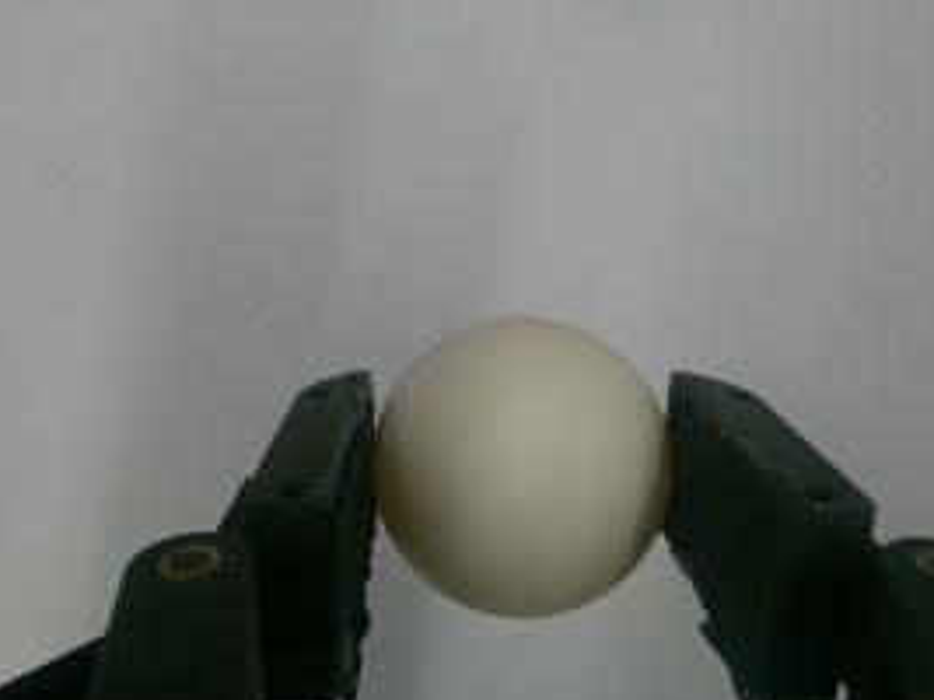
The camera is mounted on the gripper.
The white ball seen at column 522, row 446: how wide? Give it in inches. 1.3
